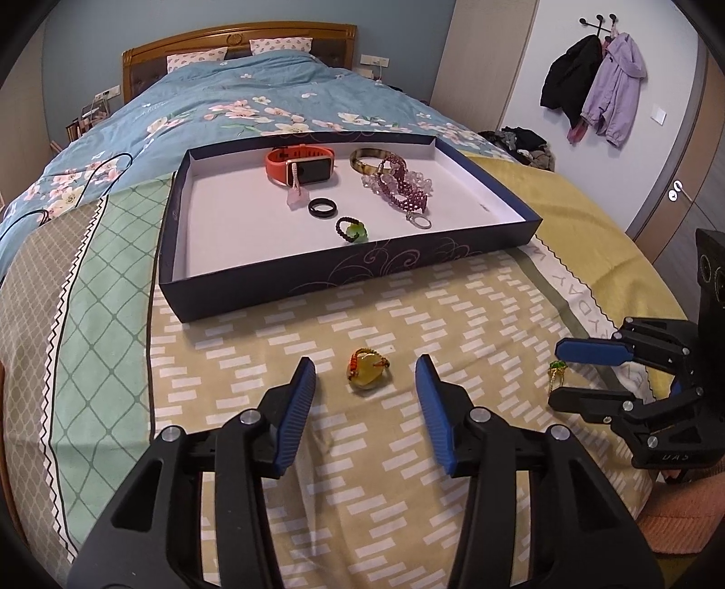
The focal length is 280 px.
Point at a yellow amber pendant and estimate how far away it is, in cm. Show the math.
Position in the image: (366, 367)
Opposite edges: (352, 384), (377, 352)
Size in the image = sqrt((377 - 352)^2 + (384 - 352)^2) = 41 px
True size: about 1.9 cm
Depth = focal length * true size / size in the image = 280 * 1.9 / 41 = 13.0 cm
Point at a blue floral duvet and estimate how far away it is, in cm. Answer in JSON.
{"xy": [235, 109], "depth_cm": 53.8}
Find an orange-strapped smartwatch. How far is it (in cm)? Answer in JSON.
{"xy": [316, 162], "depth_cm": 22.3}
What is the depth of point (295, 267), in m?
0.138
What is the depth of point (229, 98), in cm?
60.5
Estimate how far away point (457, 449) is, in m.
0.067
